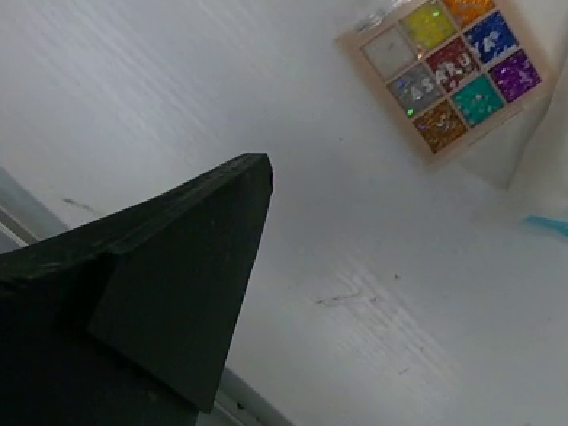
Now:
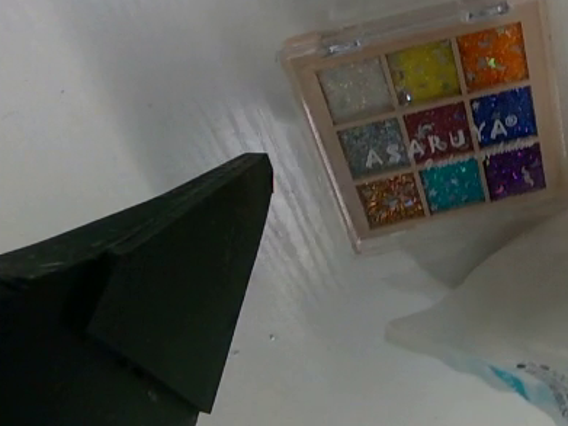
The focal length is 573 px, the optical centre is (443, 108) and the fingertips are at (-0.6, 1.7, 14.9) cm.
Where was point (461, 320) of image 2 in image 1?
[525, 201]
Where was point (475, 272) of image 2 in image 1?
[520, 165]
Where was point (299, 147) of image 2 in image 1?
[366, 107]
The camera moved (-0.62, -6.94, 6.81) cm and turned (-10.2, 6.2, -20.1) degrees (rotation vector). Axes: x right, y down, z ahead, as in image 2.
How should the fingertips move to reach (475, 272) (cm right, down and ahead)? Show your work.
In image 1: (520, 165)
Lens distortion: small
With the camera's turn undone = (520, 165) rotated by (10.2, -6.2, 20.1) degrees = (452, 77)
Disparity in y = 77 - 272 = -195 px
Pixels from centre = 77 - 108 = -31 px
Depth = (focal length · move down - pixels from centre · move ahead) / disparity = (573 · (-6.94) - (-31) · 6.81) / (-195) = (-3976.62 - (-211.11)) / (-195) = -3765.51 / (-195) = 19.3 cm
Right of the camera = (x - centre x) · depth / focal length = (475 - 443) · 19.3 / 573 = 1.1 cm
Down from the camera = (y - centre y) · depth / focal length = (272 - 108) · 19.3 / 573 = 5.5 cm
From the fingertips = (right, down, depth) - fingertips = (1.1, 5.5, 19.3) - (-0.6, 1.7, 14.9) = (1.7, 3.8, 4.4) cm
Between the fingers? no
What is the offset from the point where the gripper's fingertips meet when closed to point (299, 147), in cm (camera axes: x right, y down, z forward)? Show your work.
In image 1: (366, 107)
Lens distortion: small
With the camera's turn undone = (366, 107) rotated by (10.2, -6.2, 20.1) degrees = (324, -34)
Disparity in y = -34 - 147 = -181 px
Pixels from centre = -34 - 108 = -142 px
Depth = (focal length · move down - pixels from centre · move ahead) / disparity = (573 · (-6.94) - (-142) · 6.81) / (-181) = (-3976.62 - (-967.02)) / (-181) = -3009.6 / (-181) = 16.6 cm
Right of the camera = (x - centre x) · depth / focal length = (299 - 443) · 16.6 / 573 = -4.2 cm
Down from the camera = (y - centre y) · depth / focal length = (147 - 108) · 16.6 / 573 = 1.1 cm
From the fingertips = (right, down, depth) - fingertips = (-4.2, 1.1, 16.6) - (-0.6, 1.7, 14.9) = (-3.6, -0.6, 1.7) cm
Between the fingers? maybe
